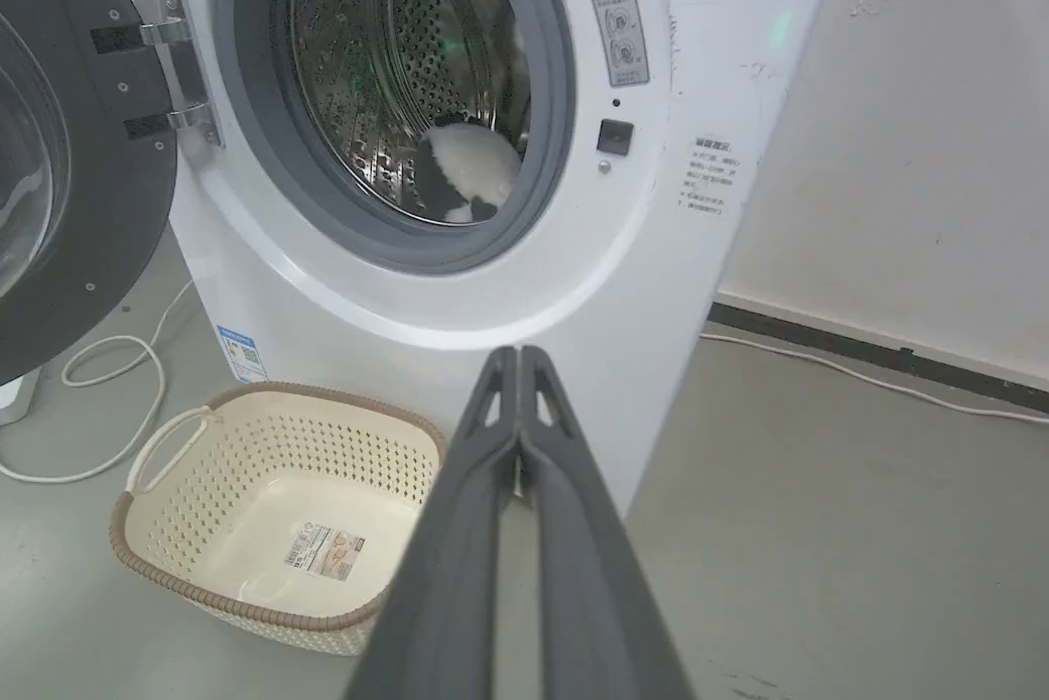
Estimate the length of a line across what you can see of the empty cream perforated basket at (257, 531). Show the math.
Real size ≈ 25.6 cm
Endpoints: (221, 619), (318, 388)
Size in the image = √((318 - 221)² + (619 - 388)²) = 251 px
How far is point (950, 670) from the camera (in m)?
0.502
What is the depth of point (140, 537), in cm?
47.0
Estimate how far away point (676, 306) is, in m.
0.376
